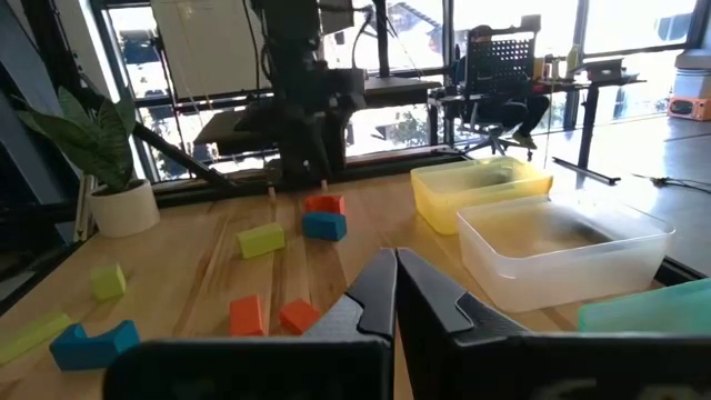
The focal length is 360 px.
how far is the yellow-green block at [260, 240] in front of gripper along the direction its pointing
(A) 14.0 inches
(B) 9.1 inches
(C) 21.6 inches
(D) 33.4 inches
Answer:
A
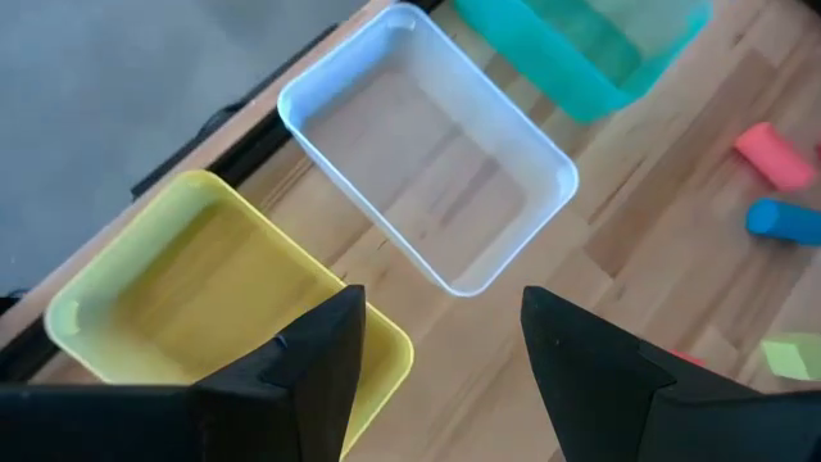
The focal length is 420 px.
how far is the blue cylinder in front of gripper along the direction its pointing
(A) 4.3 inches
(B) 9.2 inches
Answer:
B
